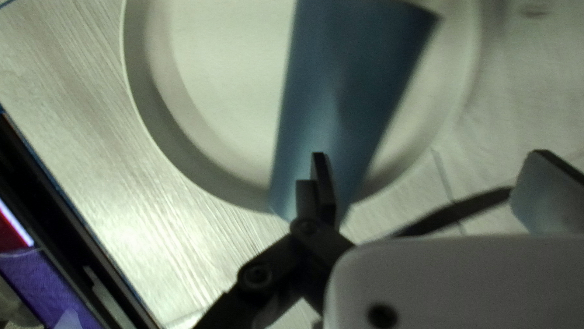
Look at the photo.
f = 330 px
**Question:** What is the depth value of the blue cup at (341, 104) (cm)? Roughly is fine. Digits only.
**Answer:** 17

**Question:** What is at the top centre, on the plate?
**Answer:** It is a smooth blue tapered object that looks like a cup on its side.

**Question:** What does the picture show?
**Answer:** A robot gripper is reaching over a blue, tapered, cup-like object lying on a pale round plate.

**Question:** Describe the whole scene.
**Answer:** A blue tapered object, probably a cup, rests on a pale round plate on a light wood-grain surface. Black gripper fingers and a white rounded housing fill the bottom of the view. At the lower left there is a dark edge with something purple and red beyond it.

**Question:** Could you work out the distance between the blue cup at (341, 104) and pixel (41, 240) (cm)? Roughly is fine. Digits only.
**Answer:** 27

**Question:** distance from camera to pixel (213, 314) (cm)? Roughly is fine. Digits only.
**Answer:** 9

